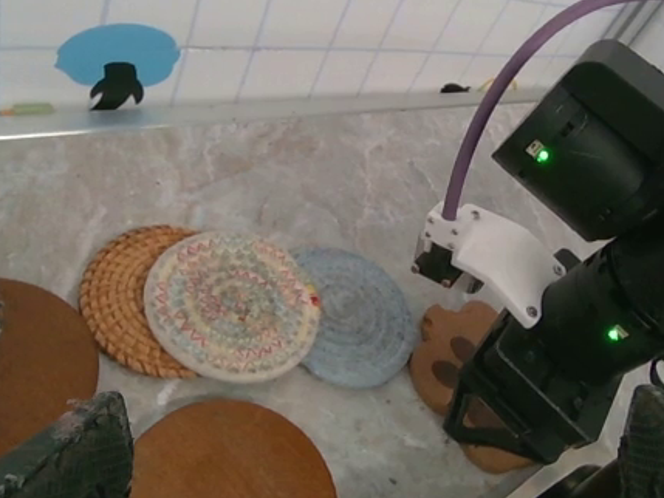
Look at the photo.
### Could you check if the tan woven coaster at (115, 296) is closer to the camera than 80 centimeters? Answer yes or no.
Yes

### Find the depth of the plain wooden coaster at (225, 489).
Roughly 30.3 centimeters

### Measured from the camera, is the multicolour braided coaster at (229, 303) farther than pixel (205, 170)? Answer yes or no.
No

### Is it pixel (6, 87) or pixel (352, 438) that's farther from the camera?
Pixel (6, 87)

### What depth does the camera see pixel (149, 10) at?
Roughly 44.0 centimeters

